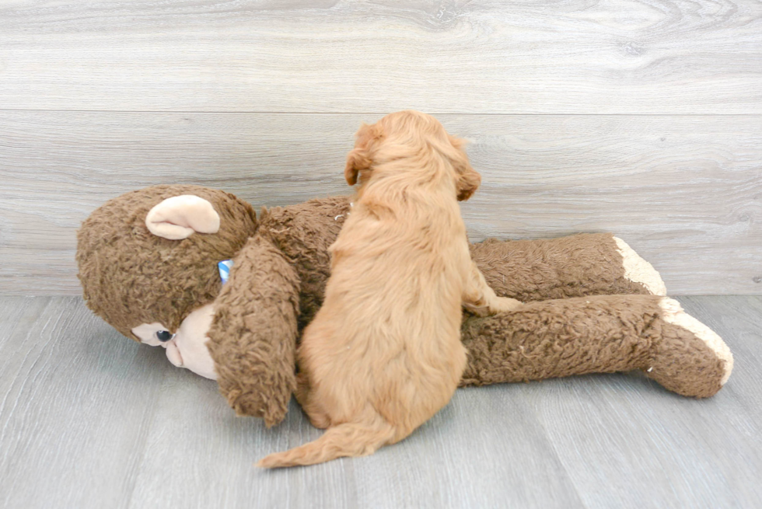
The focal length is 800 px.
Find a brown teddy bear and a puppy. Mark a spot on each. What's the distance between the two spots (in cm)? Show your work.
Brown teddy bear: pixel (291, 273), depth ≈ 76.9 cm
Puppy: pixel (392, 294), depth ≈ 69.2 cm
Offset across the image ≈ 9.7 cm
Depth offset = 76.9 - 69.2 = 7.7 cm
Straight-line distance = √(offset across the image² + depth offset²) = √(9.7² + 7.7²) = 12.4 cm
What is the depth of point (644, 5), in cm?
84.4
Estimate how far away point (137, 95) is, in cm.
83.8
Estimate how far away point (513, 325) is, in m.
0.79
